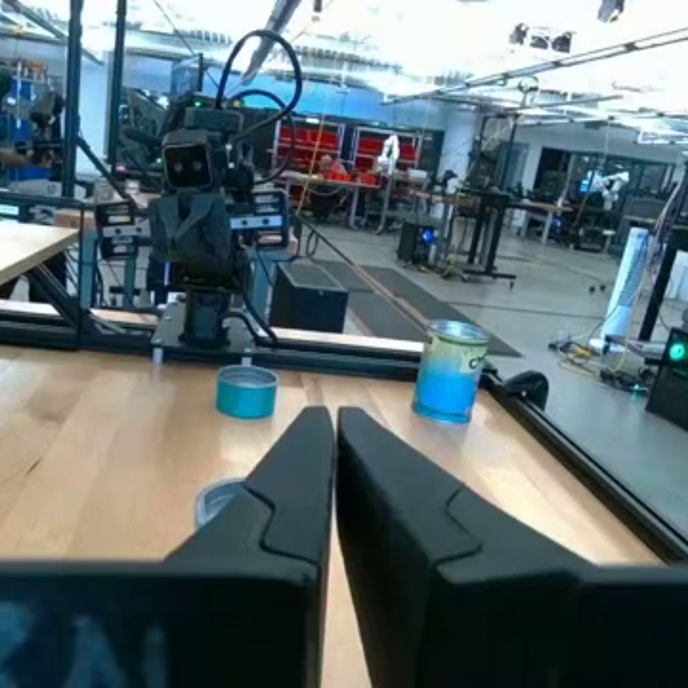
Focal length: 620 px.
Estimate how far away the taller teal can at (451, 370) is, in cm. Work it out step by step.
Real size: about 6.7 cm
Endpoints: (419, 363), (480, 377)
Apparent size = sqrt((480 - 419)^2 + (377 - 363)^2) = 63 px
Depth = focal length * real size / apparent size = 620 * 6.7 / 63 = 65.9 cm
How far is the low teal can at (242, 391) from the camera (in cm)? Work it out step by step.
Real size: about 6.0 cm
Endpoints: (216, 391), (276, 391)
Apparent size = 276 - 216 = 60 px
Depth = focal length * real size / apparent size = 620 * 6.0 / 60 = 62.0 cm
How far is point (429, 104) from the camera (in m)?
4.955
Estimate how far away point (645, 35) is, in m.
4.495
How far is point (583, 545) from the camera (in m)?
0.467
